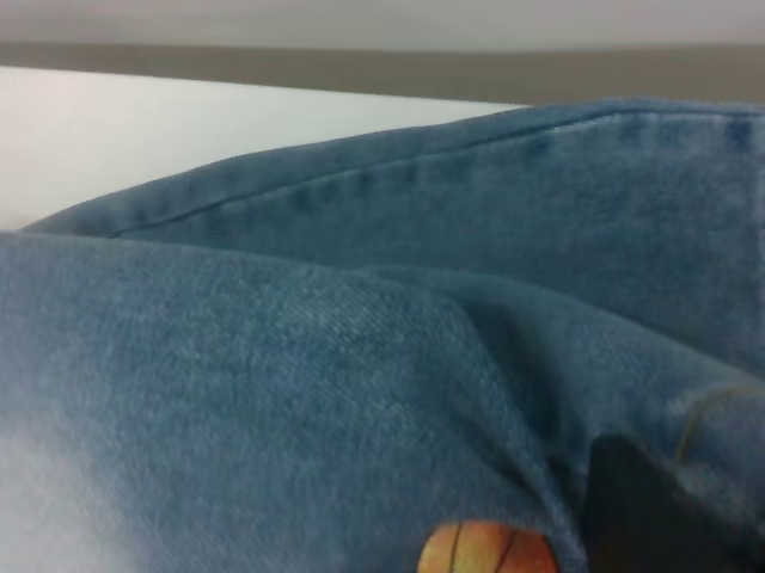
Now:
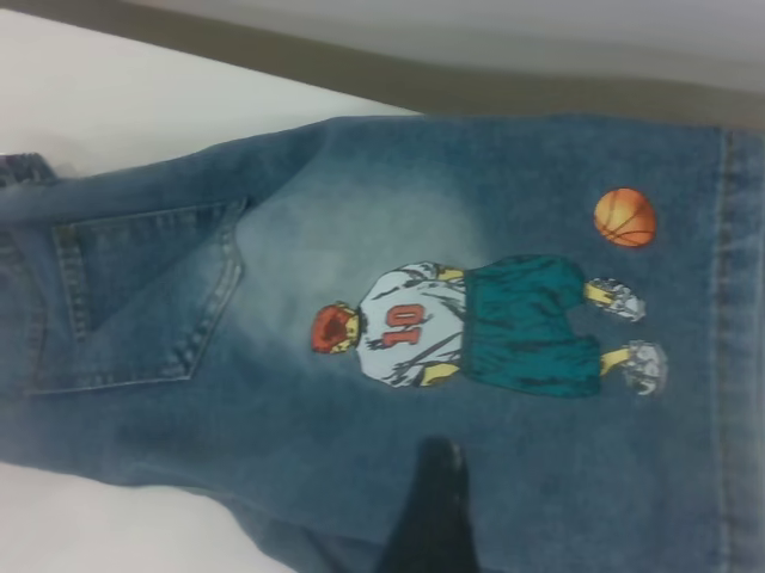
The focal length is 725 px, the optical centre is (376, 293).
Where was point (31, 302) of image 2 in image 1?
out of view
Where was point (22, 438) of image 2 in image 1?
out of view
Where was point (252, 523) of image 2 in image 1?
out of view
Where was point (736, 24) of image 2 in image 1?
out of view
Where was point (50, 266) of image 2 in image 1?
out of view
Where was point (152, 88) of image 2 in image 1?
[63, 120]
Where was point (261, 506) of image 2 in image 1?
out of view
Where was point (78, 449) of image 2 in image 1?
out of view
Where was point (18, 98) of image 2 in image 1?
out of view
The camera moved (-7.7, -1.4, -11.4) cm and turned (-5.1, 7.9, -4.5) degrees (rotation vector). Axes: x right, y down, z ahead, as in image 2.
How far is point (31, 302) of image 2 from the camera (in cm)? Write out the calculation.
In image 1: out of view, so can't triangulate
Estimated depth ≈ 42.4 cm
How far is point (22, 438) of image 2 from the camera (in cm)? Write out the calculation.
In image 1: out of view, so can't triangulate
Estimated depth ≈ 38.9 cm
